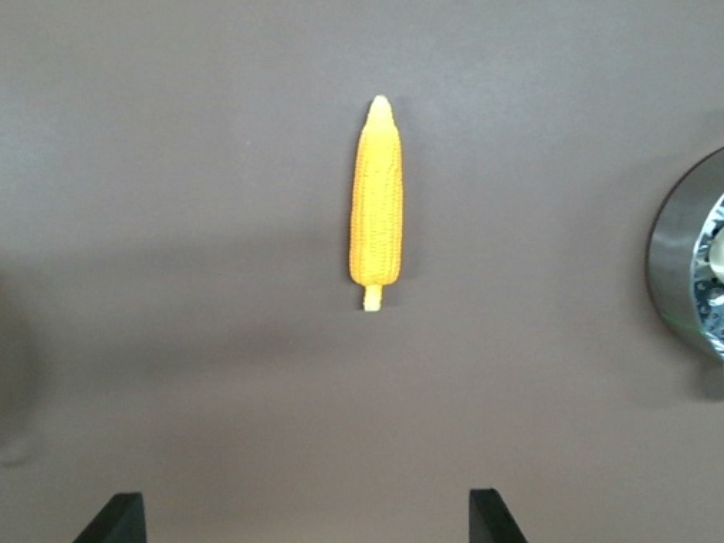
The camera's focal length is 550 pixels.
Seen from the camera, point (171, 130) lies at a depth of fifty-five centimetres.
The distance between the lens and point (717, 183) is fifty-two centimetres.
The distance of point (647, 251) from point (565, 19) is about twenty-five centimetres.
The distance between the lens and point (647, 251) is fifty-eight centimetres.
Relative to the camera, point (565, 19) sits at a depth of fifty-three centimetres.
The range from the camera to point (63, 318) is fifty-eight centimetres.
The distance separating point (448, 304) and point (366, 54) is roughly twenty-six centimetres.
